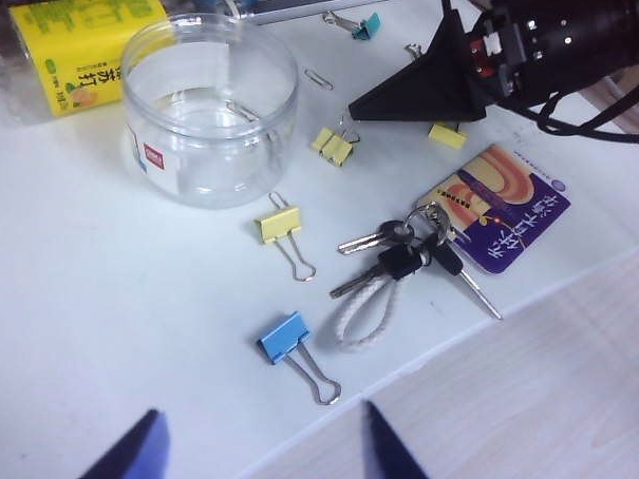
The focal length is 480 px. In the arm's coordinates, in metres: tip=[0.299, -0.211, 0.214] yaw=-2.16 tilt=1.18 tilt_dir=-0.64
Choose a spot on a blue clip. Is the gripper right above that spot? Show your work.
Blue clip: pixel (285, 337)
Where the gripper would land: below the image
Error right in the image ≈ 0.015 m
Error up in the image ≈ 0.081 m
Image right, in the arm's axes = (cos(yaw), sin(yaw)) = (cos(-2.16), sin(-2.16)) = (-0.556, -0.831)
Image up, in the arm's axes = (-sin(yaw), cos(yaw)) = (0.831, -0.556)
Move = error right × image right + error up × image up = 0.015 × (-0.556, -0.831) + 0.081 × (0.831, -0.556) = (0.059, -0.058) m
Target = tip + move = (0.299, -0.211) + (0.059, -0.058) = (0.358, -0.269) m
Distance to move = √(0.059² + (-0.058)²) = 0.083 m
Lined up (within 0.02 m)? 0.083 ≥ 0.02, so no
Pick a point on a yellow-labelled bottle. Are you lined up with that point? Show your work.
Yellow-labelled bottle: pixel (80, 35)
Where the gripper would land: below the image
Error right in the image ≈ -0.118 m
Error up in the image ≈ 0.231 m
Image right, in the arm's axes = (cos(yaw), sin(yaw)) = (cos(-2.16), sin(-2.16)) = (-0.556, -0.831)
Image up, in the arm's axes = (-sin(yaw), cos(yaw)) = (0.831, -0.556)
Move = error right × image right + error up × image up = -0.118 × (-0.556, -0.831) + 0.231 × (0.831, -0.556) = (0.258, -0.030) m
Target = tip + move = (0.299, -0.211) + (0.258, -0.030) = (0.557, -0.241) m
Distance to move = √(0.258² + (-0.030)²) = 0.260 m
Lined up (within 0.02 m)? 0.260 ≥ 0.02, so no
